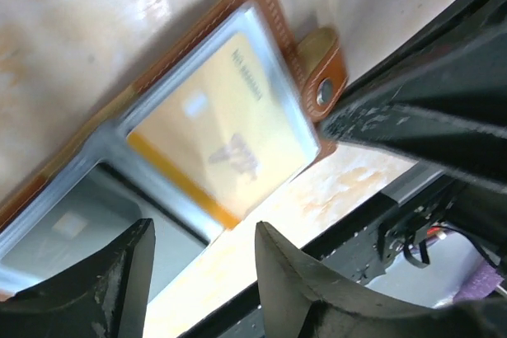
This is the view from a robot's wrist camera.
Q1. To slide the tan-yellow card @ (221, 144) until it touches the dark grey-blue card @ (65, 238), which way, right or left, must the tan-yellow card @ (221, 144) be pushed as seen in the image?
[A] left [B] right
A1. A

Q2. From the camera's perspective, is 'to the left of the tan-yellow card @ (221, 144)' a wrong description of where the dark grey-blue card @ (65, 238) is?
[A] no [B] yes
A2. A

